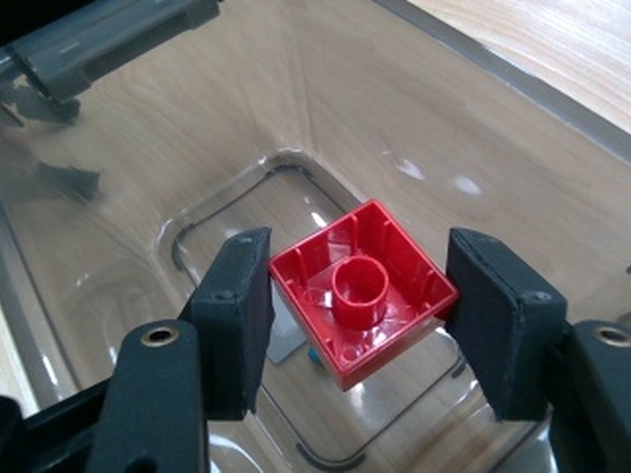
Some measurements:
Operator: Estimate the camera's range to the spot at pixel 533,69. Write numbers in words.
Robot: twelve inches
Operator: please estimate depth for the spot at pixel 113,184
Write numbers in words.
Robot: ten inches
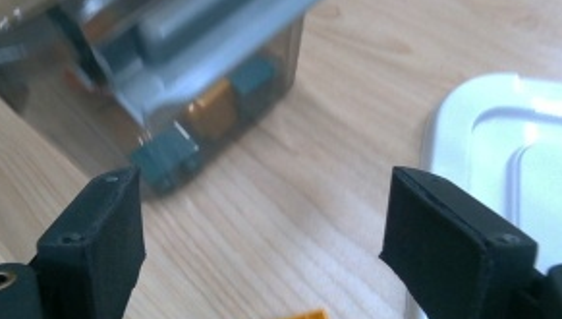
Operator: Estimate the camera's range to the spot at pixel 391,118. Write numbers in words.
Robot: nine inches
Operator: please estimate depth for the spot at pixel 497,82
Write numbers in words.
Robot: nine inches
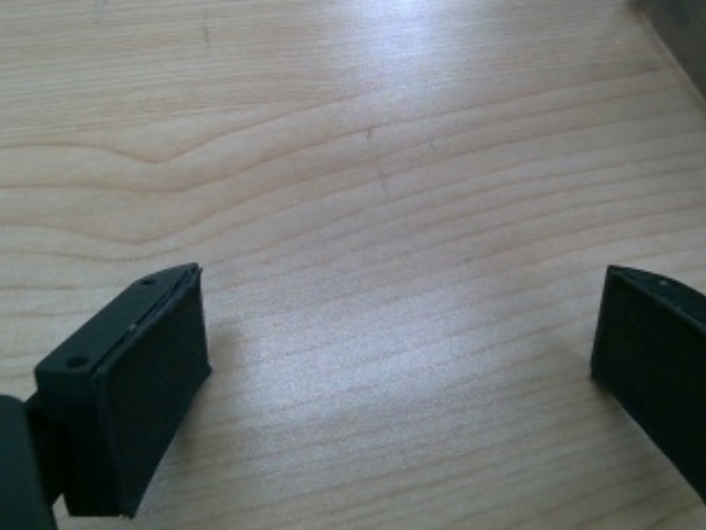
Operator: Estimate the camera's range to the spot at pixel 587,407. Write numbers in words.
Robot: four inches
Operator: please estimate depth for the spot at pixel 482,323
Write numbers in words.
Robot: four inches
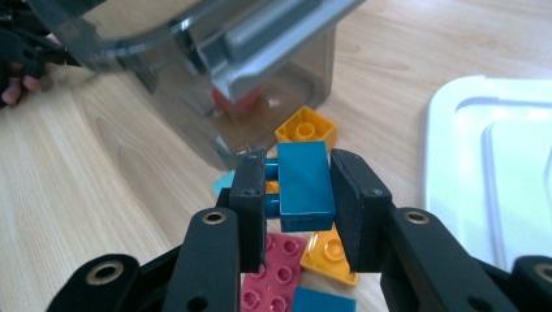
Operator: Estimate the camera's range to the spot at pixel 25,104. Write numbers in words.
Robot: thirteen inches
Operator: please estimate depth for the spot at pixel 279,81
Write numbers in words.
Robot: seven inches
